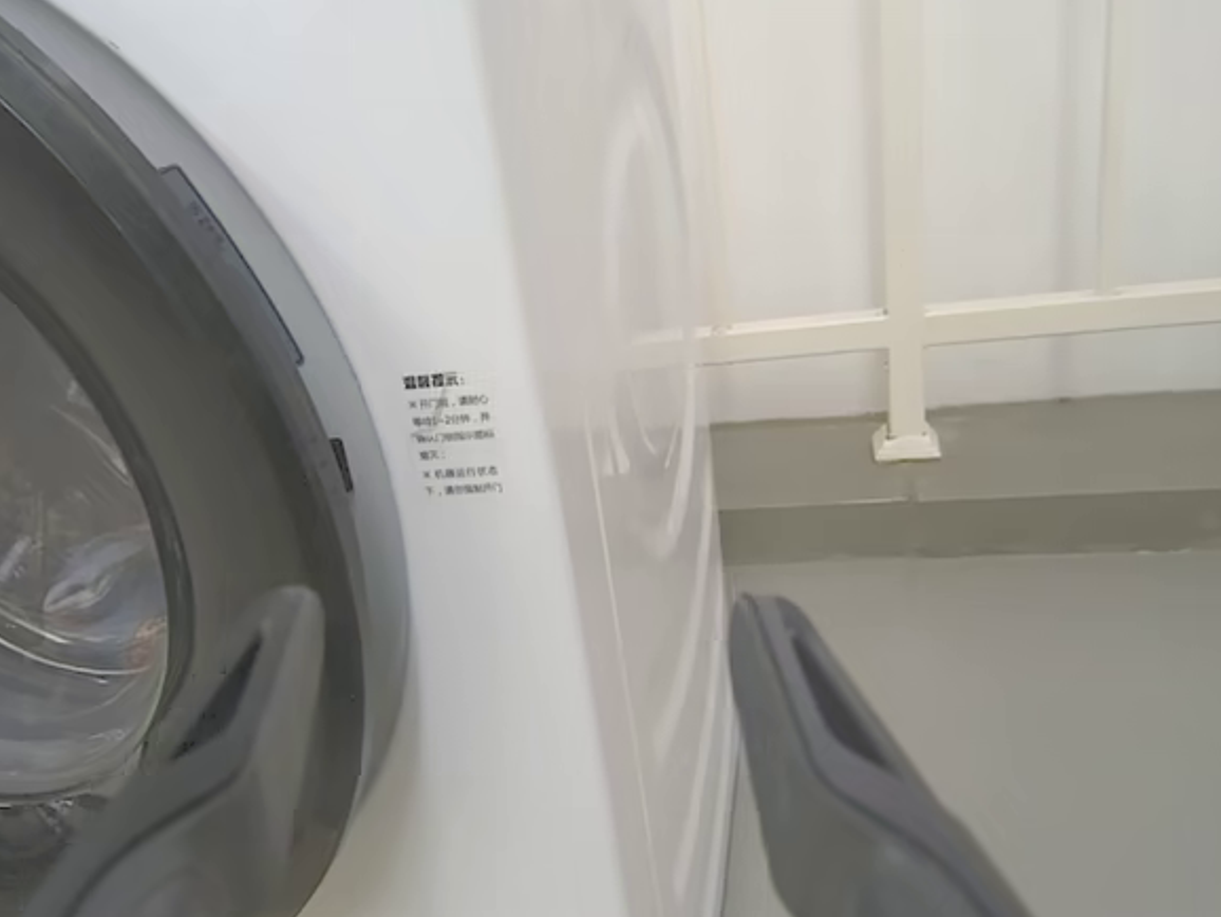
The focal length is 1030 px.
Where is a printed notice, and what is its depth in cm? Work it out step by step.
Pixel: (444, 404)
Opposite edges: (446, 372), (461, 495)
Apparent size = √((461 - 446)² + (495 - 372)²) = 124 px
Real size ≈ 4.5 cm
Distance = focal length · real size / apparent size = 1030 · 4.5 / 124 = 37.4 cm
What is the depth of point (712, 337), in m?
1.094
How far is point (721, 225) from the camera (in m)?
1.112
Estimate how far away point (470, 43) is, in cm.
30.1
